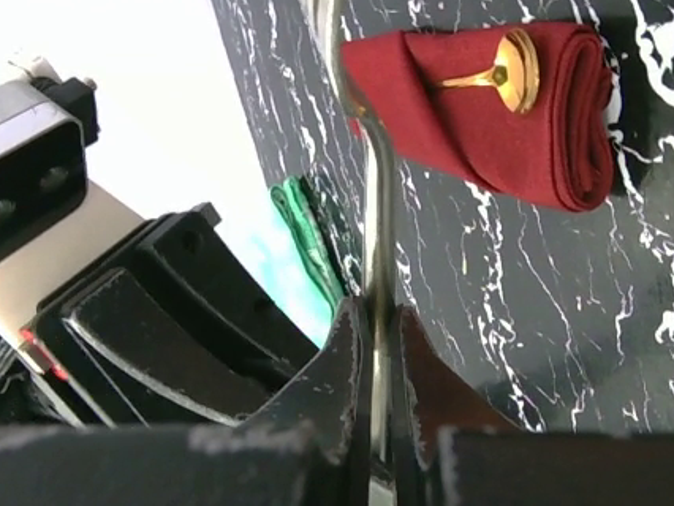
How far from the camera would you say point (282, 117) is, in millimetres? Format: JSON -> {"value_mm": 755}
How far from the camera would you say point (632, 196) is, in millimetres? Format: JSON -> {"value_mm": 282}
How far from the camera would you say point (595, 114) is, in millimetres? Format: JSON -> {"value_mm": 270}
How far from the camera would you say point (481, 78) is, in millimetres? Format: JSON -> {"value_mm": 339}
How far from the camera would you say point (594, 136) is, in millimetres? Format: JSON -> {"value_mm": 274}
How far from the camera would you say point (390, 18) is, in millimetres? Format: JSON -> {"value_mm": 446}
